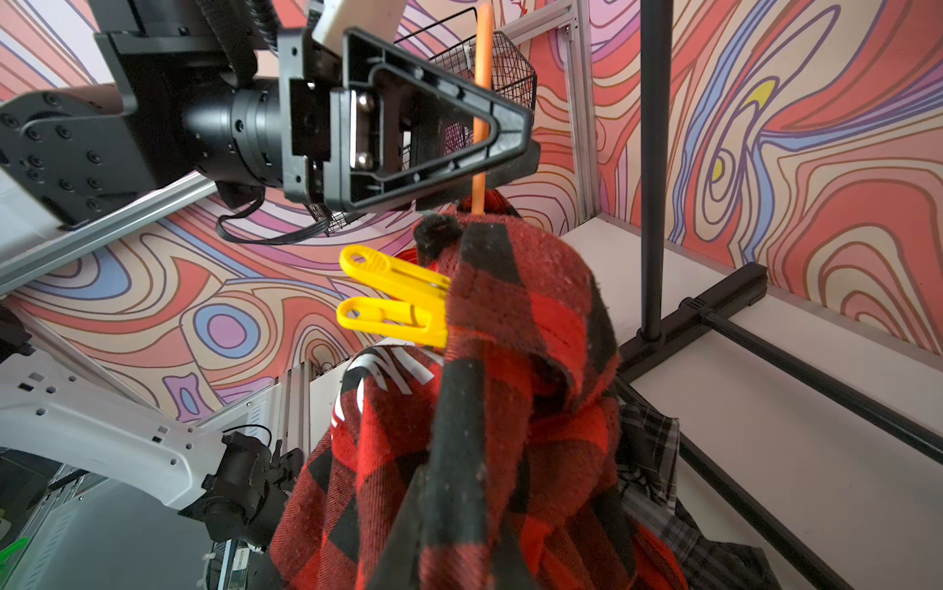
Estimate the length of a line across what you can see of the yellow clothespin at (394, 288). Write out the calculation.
Actual size ≈ 2.6 cm
Edges: (385, 335), (401, 260)
Size in pixels = sqrt((401 - 385)^2 + (335 - 260)^2) = 77 px
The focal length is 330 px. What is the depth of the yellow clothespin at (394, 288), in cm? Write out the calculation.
Distance from the camera = focal length * actual size / size in pixels = 330 * 2.6 / 77 = 11.1 cm
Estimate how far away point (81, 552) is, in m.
0.54
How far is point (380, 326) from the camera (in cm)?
11.4
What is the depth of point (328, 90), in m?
0.15
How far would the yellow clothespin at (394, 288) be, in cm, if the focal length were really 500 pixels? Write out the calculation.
Distance from the camera = focal length * actual size / size in pixels = 500 * 2.6 / 77 = 16.9 cm
